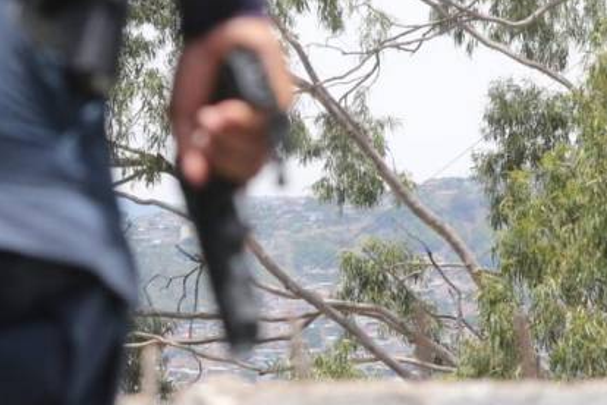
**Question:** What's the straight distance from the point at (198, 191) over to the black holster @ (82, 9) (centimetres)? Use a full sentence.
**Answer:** The black holster @ (82, 9) lies at a distance from the point at (198, 191) of about 18 cm.

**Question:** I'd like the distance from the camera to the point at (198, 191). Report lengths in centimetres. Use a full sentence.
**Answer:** The camera is separated from the point at (198, 191) by 205 cm.

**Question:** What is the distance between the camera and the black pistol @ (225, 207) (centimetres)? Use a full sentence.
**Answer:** In camera coordinates, the black pistol @ (225, 207) has a depth of 205 cm.

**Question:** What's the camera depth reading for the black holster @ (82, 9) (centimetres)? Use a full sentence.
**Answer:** The distance between the lens and the black holster @ (82, 9) is 194 cm.

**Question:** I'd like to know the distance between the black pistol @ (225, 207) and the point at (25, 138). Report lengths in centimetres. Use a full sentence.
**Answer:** The black pistol @ (225, 207) and the point at (25, 138) are 22 cm apart.

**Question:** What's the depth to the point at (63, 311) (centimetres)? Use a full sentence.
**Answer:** The z-distance from the camera to the point at (63, 311) is 188 cm.

